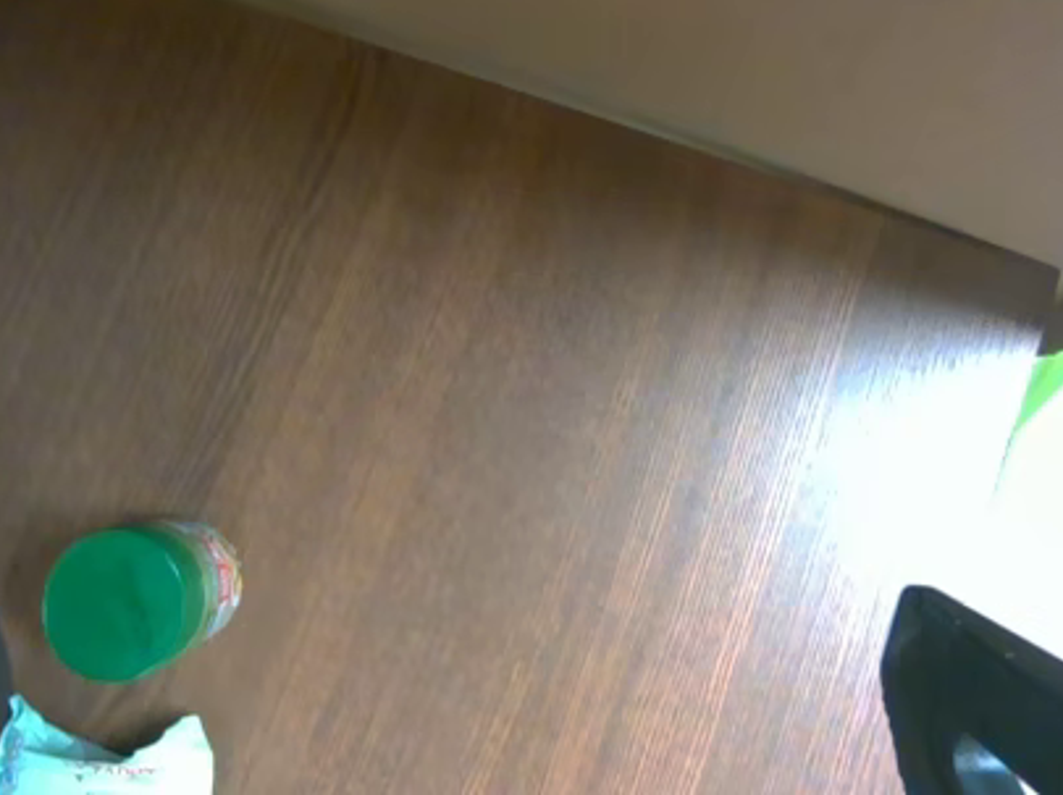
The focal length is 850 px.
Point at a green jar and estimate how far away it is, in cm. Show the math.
Position in the image: (148, 581)
Opposite edges: (109, 531), (172, 658)
Size in the image = √((172 - 109)² + (658 - 531)²) = 142 px
Real size ≈ 6.2 cm
Distance from the camera = focal length · real size / size in the image = 850 · 6.2 / 142 = 37.1 cm
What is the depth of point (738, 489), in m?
0.44
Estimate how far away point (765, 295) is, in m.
0.46
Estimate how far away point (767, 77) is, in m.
0.39
